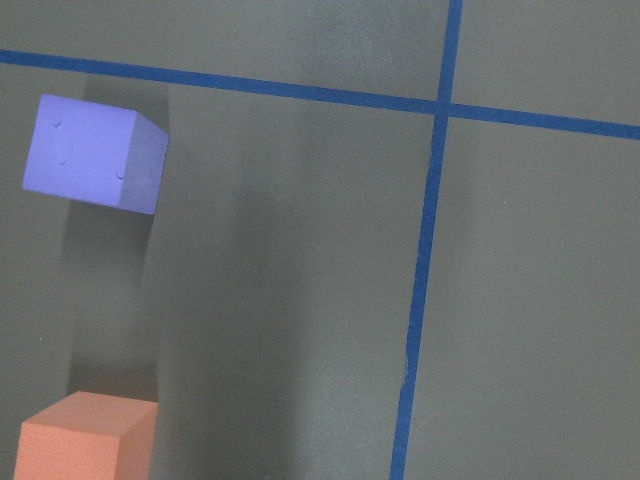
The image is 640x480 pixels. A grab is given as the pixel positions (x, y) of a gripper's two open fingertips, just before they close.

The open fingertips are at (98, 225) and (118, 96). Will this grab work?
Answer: Yes

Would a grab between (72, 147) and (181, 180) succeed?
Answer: No

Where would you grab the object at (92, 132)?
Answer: [[69, 217], [133, 102]]

